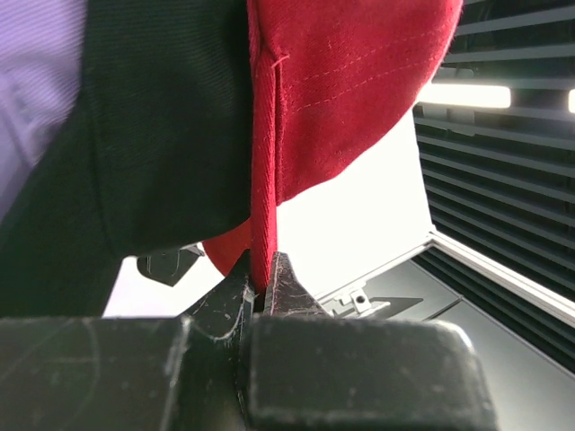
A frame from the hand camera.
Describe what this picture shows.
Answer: A close wrist-camera view shows a black gripper pinching red stitched fabric beside dark and lavender cloth, with a white panel and a slatted ceiling behind.
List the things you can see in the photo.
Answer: There is red stitched fabric, dark green or black fabric, lavender fabric, black gripper fingers, a white panel, and a slatted ceiling with lights.
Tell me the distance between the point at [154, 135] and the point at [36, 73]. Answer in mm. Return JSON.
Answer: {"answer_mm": 29}
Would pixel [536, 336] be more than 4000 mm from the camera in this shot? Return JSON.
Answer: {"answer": false}
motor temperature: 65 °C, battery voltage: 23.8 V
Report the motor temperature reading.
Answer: 65 °C
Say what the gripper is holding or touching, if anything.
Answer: The gripper is pinching the edge of a piece of red fabric.
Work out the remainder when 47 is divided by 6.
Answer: The remainder is 5.
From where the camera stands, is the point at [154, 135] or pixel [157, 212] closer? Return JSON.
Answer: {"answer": "point at [154, 135]"}
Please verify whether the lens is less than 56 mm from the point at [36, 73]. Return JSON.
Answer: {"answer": false}
